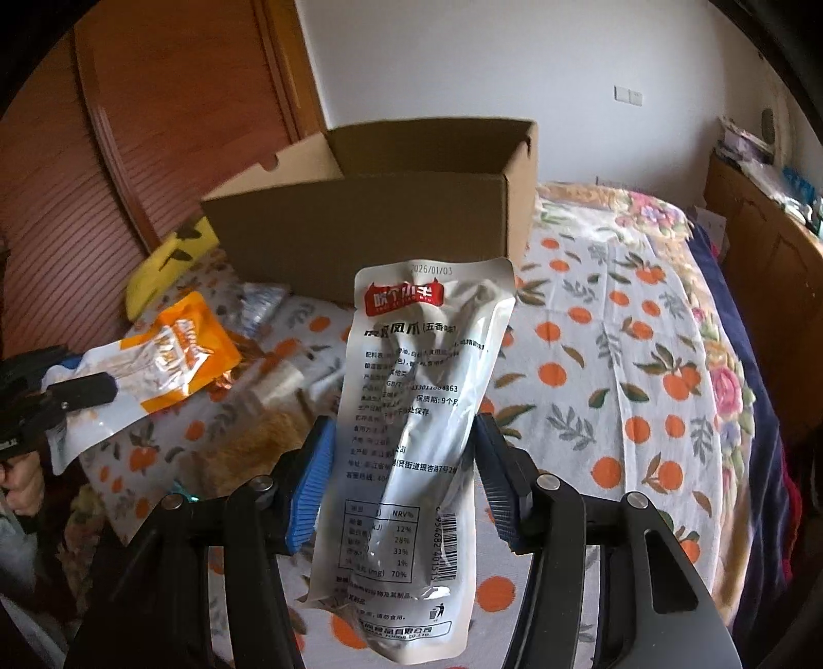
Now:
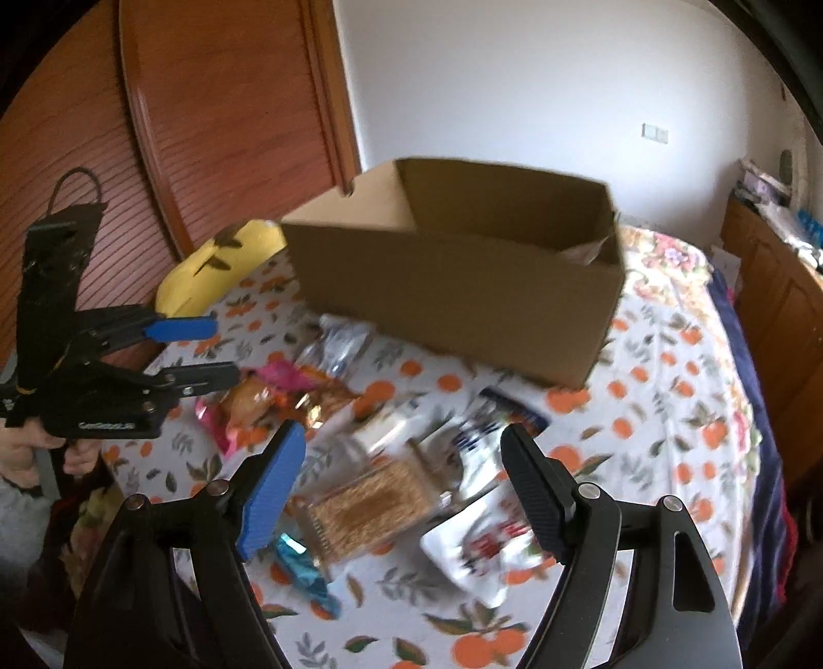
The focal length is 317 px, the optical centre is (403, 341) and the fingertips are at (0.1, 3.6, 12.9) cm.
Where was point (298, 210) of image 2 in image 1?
[221, 188]
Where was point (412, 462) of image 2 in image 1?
[296, 413]
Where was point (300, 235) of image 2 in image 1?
[219, 207]
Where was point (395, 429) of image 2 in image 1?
[285, 381]
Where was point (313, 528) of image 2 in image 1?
[204, 478]
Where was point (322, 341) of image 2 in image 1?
[242, 307]
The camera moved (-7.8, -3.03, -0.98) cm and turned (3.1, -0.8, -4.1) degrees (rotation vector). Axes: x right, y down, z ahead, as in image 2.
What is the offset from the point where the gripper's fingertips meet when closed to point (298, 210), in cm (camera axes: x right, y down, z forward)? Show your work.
Same point in image 1: (221, 188)
Lens distortion: too large to triangulate
Depth by eye ≈ 30.1 cm
Right of the camera ≈ -11.0 cm
Down from the camera ≈ -13.8 cm
Offset = (right, down, depth) - fingertips = (-11.0, -13.8, 30.1) - (0.1, 3.6, 12.9) = (-11.1, -17.4, 17.2) cm
Between the fingers? no
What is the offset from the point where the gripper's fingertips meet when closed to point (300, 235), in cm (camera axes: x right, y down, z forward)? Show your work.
Same point in image 1: (219, 207)
Lens distortion: too large to triangulate
Depth by eye ≈ 27.5 cm
Right of the camera ≈ -9.6 cm
Down from the camera ≈ -10.0 cm
Offset = (right, down, depth) - fingertips = (-9.6, -10.0, 27.5) - (0.1, 3.6, 12.9) = (-9.7, -13.6, 14.6) cm
Between the fingers? no
